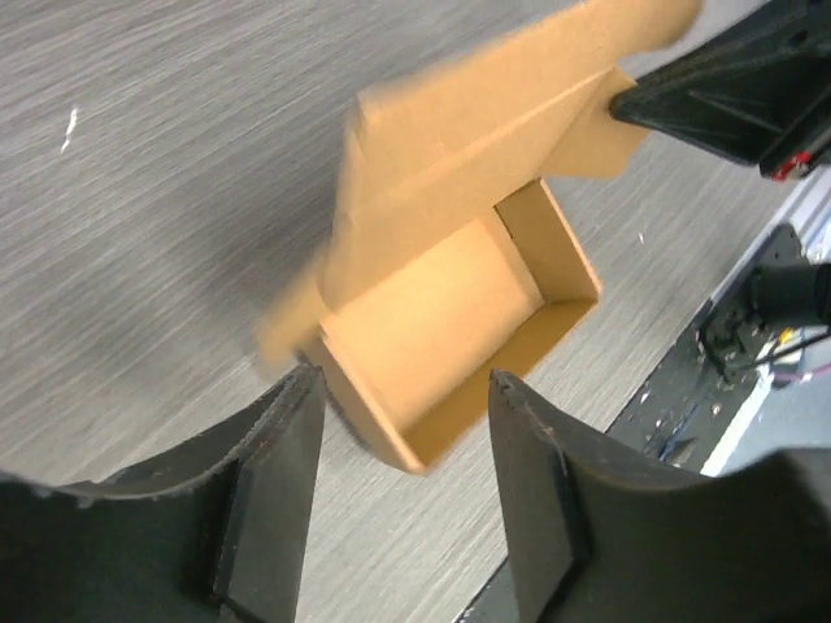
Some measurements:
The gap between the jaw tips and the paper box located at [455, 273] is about 21.1 cm.
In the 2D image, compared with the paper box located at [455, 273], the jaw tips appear lower.
